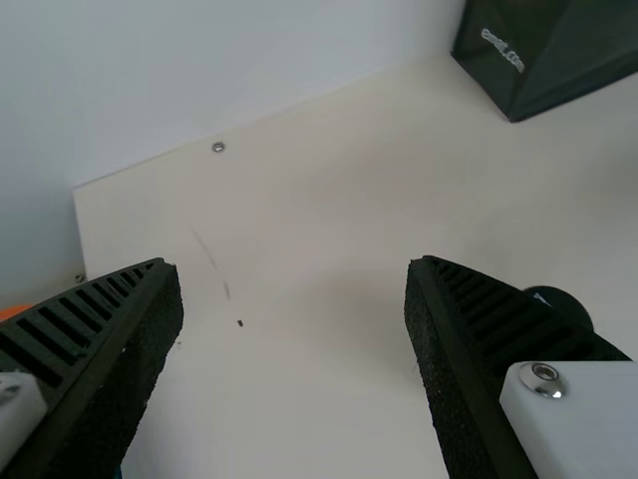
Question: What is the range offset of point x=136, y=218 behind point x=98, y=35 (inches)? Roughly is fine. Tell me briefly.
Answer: Depth difference is 4 inches.

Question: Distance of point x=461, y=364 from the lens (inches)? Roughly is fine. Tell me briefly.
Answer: It's 3 inches away.

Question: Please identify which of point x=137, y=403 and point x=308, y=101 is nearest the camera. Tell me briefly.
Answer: Point x=137, y=403.

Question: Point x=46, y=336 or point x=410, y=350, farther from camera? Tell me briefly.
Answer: Point x=410, y=350 lies farther out.

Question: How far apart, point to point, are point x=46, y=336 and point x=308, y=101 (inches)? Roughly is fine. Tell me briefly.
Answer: Best guess: 17 inches.

